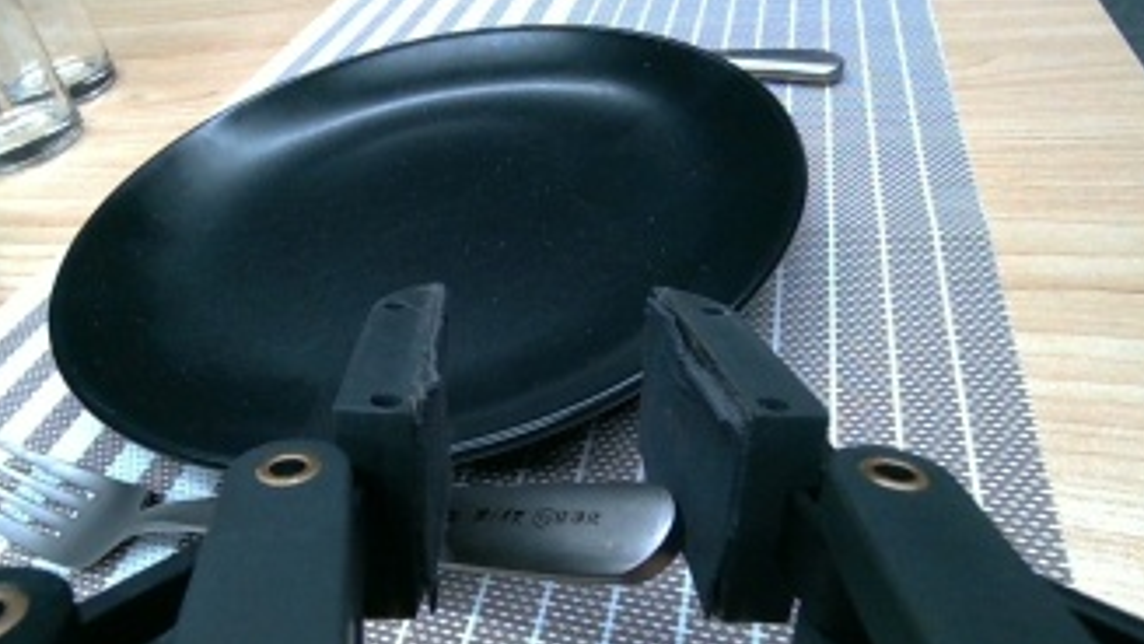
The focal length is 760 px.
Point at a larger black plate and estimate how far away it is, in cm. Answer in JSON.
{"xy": [554, 169], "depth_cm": 24.5}
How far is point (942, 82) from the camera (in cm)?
25.9
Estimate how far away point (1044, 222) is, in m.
0.199
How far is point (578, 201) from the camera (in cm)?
23.0
